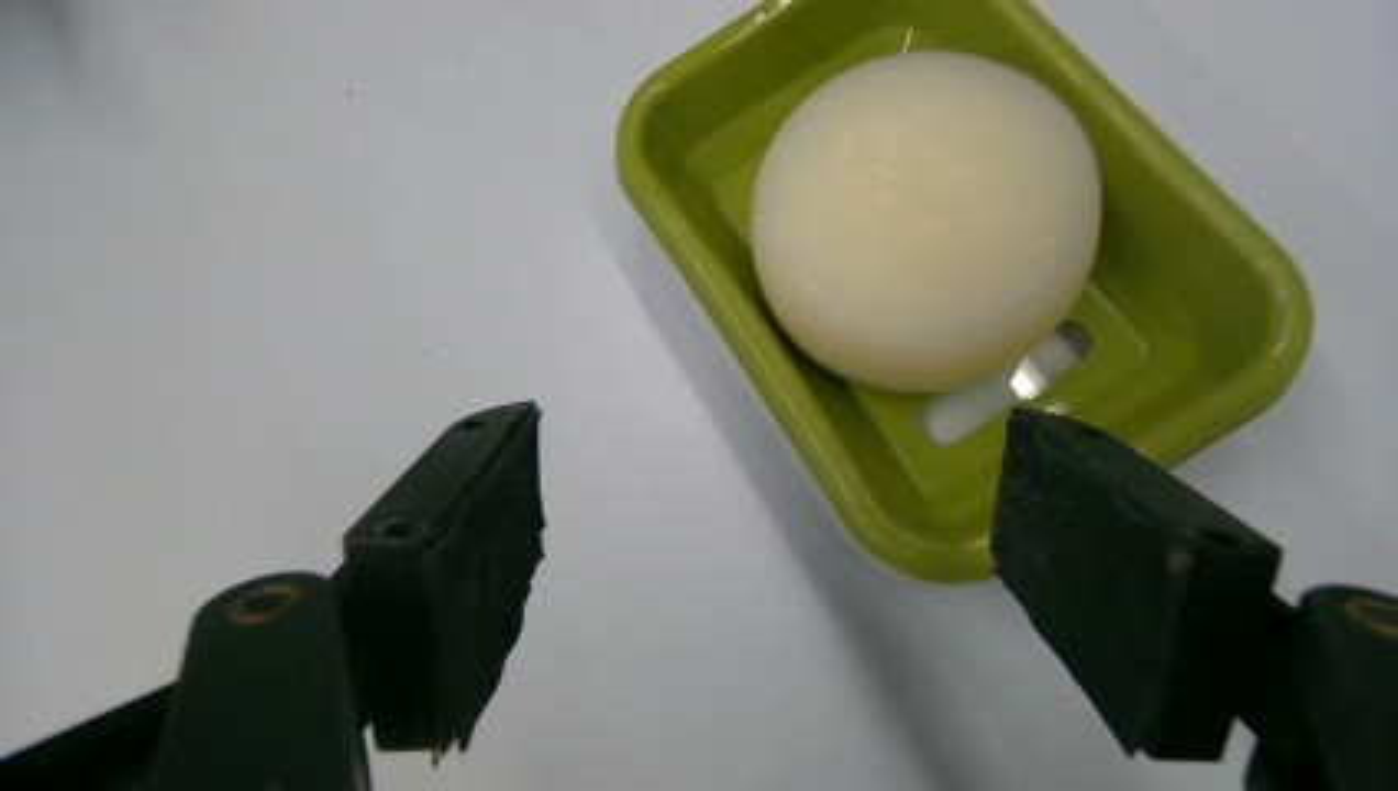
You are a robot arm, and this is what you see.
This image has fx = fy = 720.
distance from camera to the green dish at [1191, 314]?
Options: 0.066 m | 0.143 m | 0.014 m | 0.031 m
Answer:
0.143 m
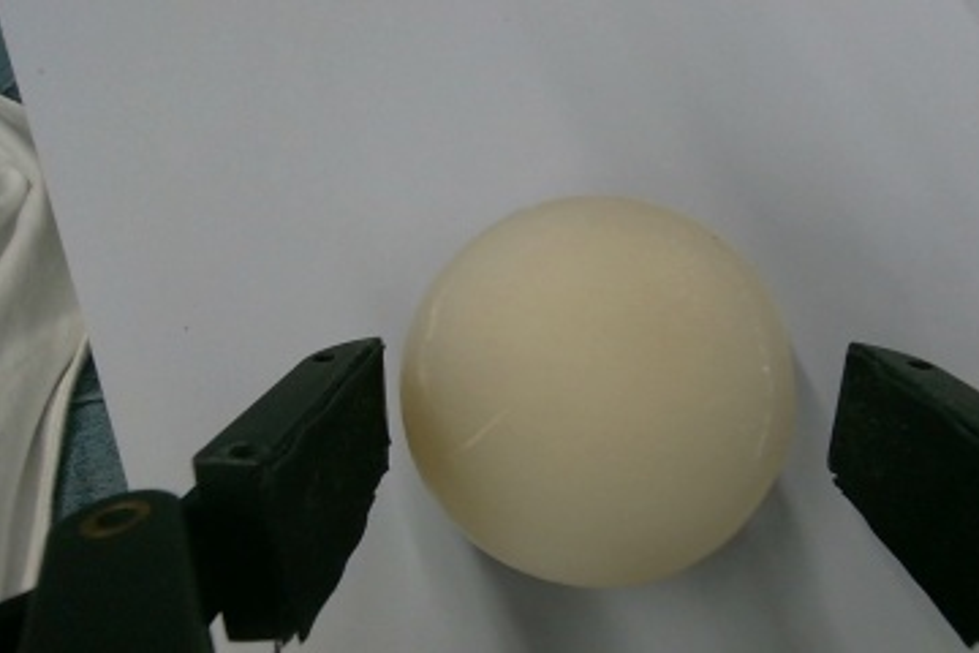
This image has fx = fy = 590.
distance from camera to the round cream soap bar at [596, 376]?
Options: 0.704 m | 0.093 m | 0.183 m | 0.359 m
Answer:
0.093 m
